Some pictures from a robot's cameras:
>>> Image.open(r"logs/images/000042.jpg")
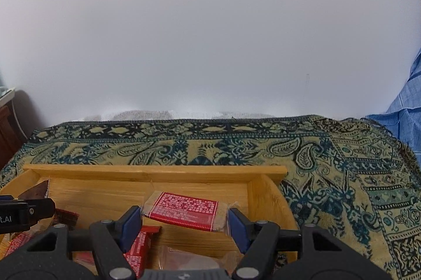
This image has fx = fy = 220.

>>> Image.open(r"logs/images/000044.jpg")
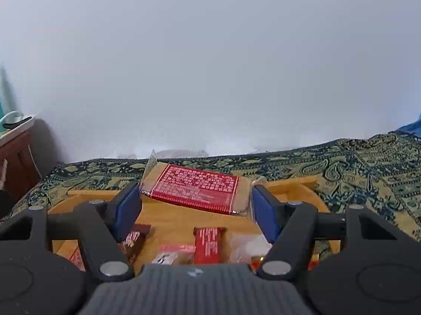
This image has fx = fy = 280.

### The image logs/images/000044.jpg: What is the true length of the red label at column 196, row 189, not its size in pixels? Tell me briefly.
4 cm end to end.

